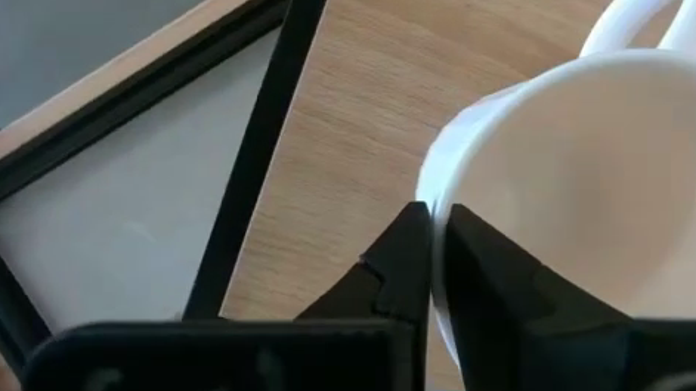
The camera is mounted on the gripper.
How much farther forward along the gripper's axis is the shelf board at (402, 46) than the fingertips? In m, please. Close to 0.093 m.
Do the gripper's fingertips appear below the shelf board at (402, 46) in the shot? Yes.
